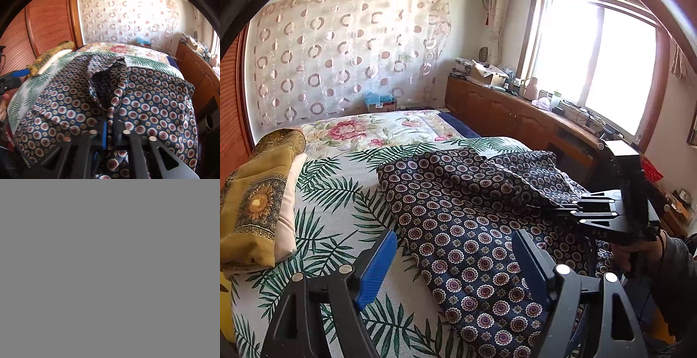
Q1. From where this photo was taken, how far away is the garment at (x=151, y=99)? In inches, please. Answer in JSON.
A1. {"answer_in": 6.0}

Q2. the spot at (x=66, y=72) vs the spot at (x=77, y=114), which is further away
Answer in JSON.
A2. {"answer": "spot at (x=66, y=72)"}

Q3. Estimate the distance from the camera to the spot at (x=51, y=39). In inches, please. Answer in JSON.
A3. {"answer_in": 27.2}

Q4. What distance is the spot at (x=168, y=142) from the camera at? In inches, please. Answer in JSON.
A4. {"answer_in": 3.7}

Q5. Would you say the spot at (x=129, y=49) lies more than 50 inches from where the camera is? Answer in JSON.
A5. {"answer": false}

